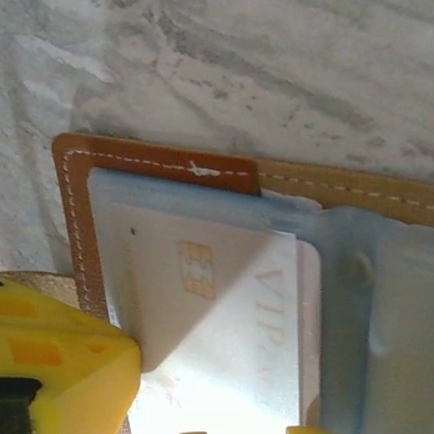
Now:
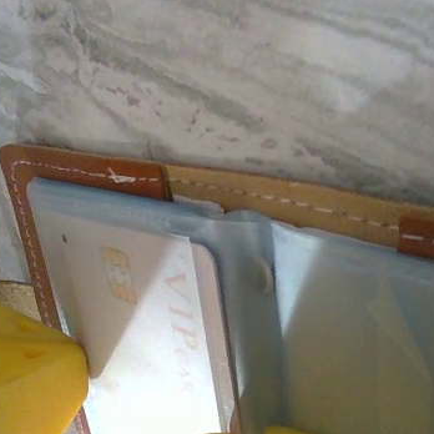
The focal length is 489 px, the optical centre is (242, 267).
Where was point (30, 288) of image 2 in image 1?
[69, 281]
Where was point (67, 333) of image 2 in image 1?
[118, 326]
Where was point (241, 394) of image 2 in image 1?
[323, 390]
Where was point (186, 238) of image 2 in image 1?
[291, 235]
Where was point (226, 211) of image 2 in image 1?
[325, 207]
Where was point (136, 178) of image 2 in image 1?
[221, 172]
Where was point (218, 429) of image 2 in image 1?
[294, 420]
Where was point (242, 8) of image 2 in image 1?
[364, 9]
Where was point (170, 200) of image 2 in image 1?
[258, 194]
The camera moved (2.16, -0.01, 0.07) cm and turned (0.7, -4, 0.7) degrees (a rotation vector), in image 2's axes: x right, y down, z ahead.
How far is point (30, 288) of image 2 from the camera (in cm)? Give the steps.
Match in image 1: (69, 281)
Lens distortion: small
With the camera's turn undone = (69, 281) rotated by (-0.7, 4, -0.7) degrees = (107, 288)
Shift in x = 107 - 30 = 77 px
Pixels from centre = 107 - 242 = -135 px
Depth = (focal length * move right - pixels from centre * move ahead) / shift = (489 * 2.16 - (-135) * 0.07) / 77 = (1056.24 - (-9.45)) / 77 = 1065.69 / 77 = 13.8 cm
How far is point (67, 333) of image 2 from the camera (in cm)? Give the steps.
Match in image 1: (118, 326)
Lens distortion: small
With the camera's turn undone = (118, 326) rotated by (-0.7, 4, -0.7) degrees = (154, 332)
Shift in x = 154 - 67 = 87 px
Pixels from centre = 154 - 242 = -88 px
Depth = (focal length * move right - pixels from centre * move ahead) / shift = (489 * 2.16 - (-88) * 0.07) / 87 = (1056.24 - (-6.16)) / 87 = 1062.4 / 87 = 12.2 cm
